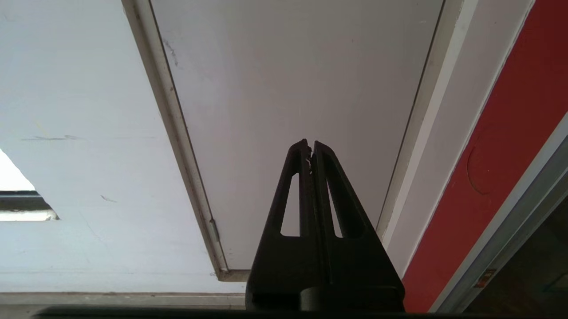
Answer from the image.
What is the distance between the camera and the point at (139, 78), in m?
0.554
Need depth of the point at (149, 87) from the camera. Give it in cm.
56.6
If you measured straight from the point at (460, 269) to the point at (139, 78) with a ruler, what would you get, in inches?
31.1
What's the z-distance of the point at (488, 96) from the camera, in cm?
54.5
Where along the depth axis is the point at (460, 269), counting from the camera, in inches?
25.5
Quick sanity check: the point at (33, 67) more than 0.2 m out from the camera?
yes
